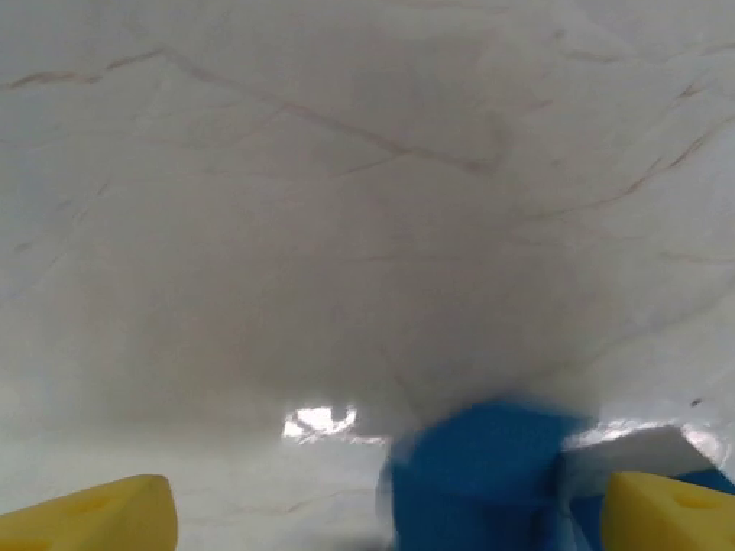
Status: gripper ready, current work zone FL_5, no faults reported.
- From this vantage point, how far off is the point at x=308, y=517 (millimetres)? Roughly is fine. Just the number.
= 118
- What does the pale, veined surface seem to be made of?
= Marble or similar stone
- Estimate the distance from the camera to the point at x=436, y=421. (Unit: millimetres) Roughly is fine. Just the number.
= 113
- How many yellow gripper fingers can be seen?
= Two
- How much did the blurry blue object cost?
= The photo doesn't show what the blue object cost, so I can't tell.
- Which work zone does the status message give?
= FL_5
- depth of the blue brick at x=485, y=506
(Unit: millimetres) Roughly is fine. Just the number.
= 116
